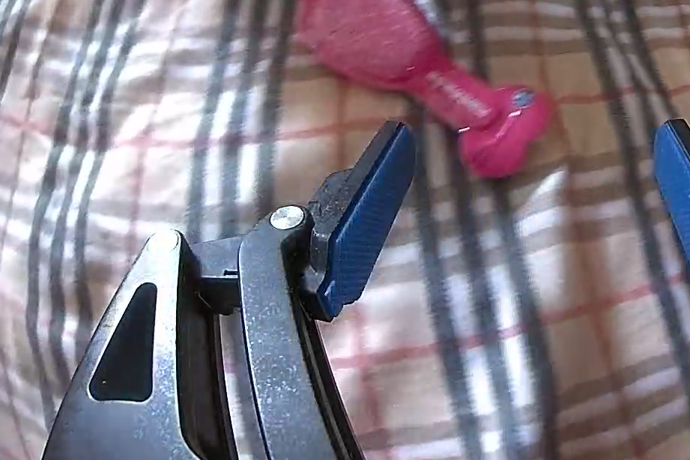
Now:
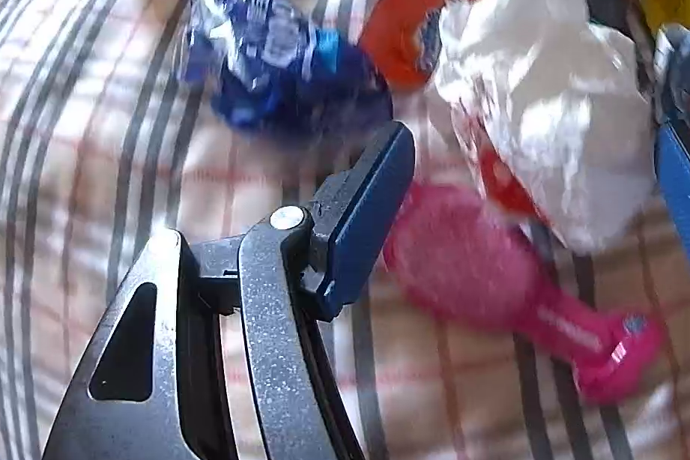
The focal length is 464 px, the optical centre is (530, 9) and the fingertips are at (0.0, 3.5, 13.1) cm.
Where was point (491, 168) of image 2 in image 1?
out of view
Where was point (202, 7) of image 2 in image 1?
out of view
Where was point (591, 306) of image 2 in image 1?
[483, 83]
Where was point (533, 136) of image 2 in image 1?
out of view
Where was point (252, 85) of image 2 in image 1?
out of view
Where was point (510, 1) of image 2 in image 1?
out of view
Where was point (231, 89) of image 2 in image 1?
out of view
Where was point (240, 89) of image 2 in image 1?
out of view
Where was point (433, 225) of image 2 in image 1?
[342, 1]
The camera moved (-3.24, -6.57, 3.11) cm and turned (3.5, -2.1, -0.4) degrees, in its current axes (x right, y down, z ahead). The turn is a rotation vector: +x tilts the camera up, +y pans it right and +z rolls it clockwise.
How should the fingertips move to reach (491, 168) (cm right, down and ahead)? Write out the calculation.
Match in image 1: out of view, so can't triangulate
Depth by eye ≈ 13.7 cm
Right of the camera ≈ -1.2 cm
Down from the camera ≈ 4.9 cm
From the fingertips = (right, down, depth) − fingertips = (-1.2, 4.9, 13.7) − (0.0, 3.5, 13.1) = (-1.2, 1.4, 0.6) cm
Between the fingers? maybe
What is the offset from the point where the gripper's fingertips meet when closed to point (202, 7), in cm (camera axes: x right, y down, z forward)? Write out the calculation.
Match in image 1: out of view, so can't triangulate
Depth by eye ≈ 13.8 cm
Right of the camera ≈ -11.9 cm
Down from the camera ≈ -0.1 cm
From the fingertips = (right, down, depth) − fingertips = (-11.9, -0.1, 13.8) − (0.0, 3.5, 13.1) = (-11.9, -3.6, 0.7) cm
Between the fingers? no
